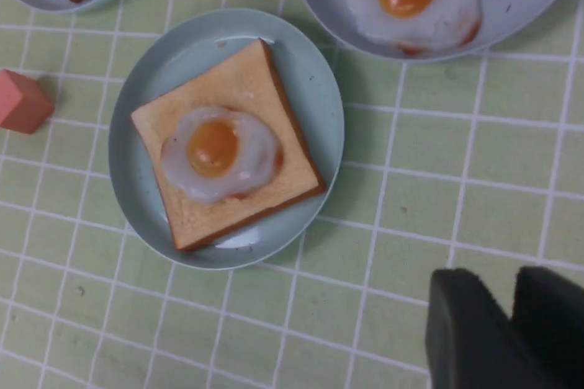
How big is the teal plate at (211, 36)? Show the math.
Actual size ≈ 18.5 cm
Opposite edges: (218, 10), (234, 267)
Size in pixels = √((234 − 218)² + (267 − 10)²) = 257 px
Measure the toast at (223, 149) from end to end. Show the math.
Actual size ≈ 11.4 cm
Opposite edges: (194, 78), (252, 221)
Size in pixels = √((252 − 194)² + (221 − 78)²) = 154 px
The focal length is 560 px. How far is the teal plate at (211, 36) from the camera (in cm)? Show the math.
Depth = focal length × actual size / size in pixels = 560 × 18.5 / 257 = 40.3 cm
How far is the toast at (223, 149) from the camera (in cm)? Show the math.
Depth = focal length × actual size / size in pixels = 560 × 11.4 / 154 = 41.5 cm
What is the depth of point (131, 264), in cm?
43.9
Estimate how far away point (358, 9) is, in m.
0.381
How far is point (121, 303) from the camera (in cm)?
43.8
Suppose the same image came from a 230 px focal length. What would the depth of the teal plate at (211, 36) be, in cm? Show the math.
Depth = focal length × actual size / size in pixels = 230 × 18.5 / 257 = 16.6 cm
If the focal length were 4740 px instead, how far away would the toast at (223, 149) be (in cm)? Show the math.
Depth = focal length × actual size / size in pixels = 4740 × 11.4 / 154 = 350.9 cm
